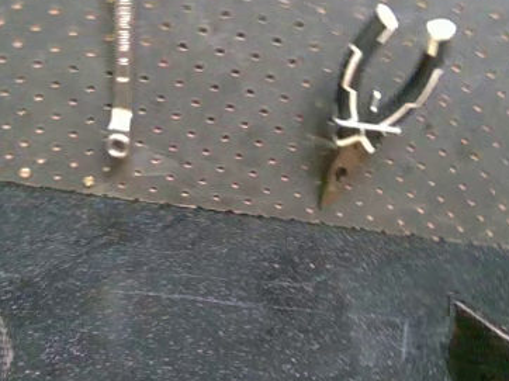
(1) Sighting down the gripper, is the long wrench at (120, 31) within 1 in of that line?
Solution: no
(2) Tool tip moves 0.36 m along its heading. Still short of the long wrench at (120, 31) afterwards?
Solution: no
